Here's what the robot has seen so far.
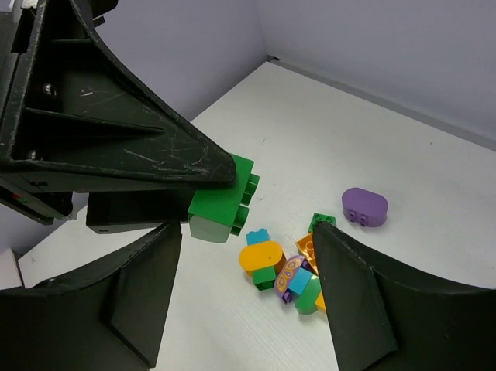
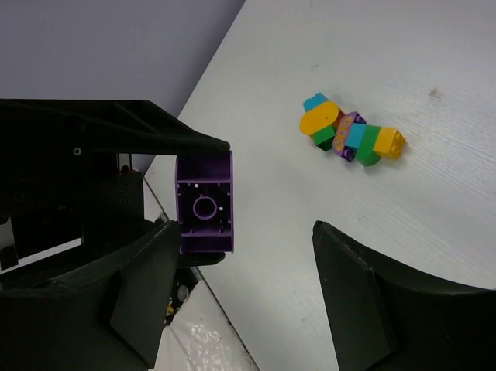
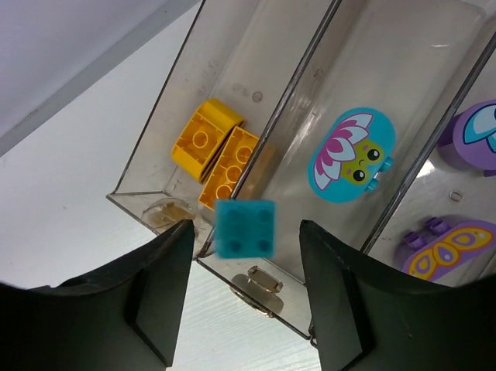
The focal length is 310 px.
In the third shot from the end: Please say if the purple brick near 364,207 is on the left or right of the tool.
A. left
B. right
B.
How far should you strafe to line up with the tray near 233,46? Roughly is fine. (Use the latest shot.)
1 centimeter to the left.
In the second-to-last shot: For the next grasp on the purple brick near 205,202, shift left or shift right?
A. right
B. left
B.
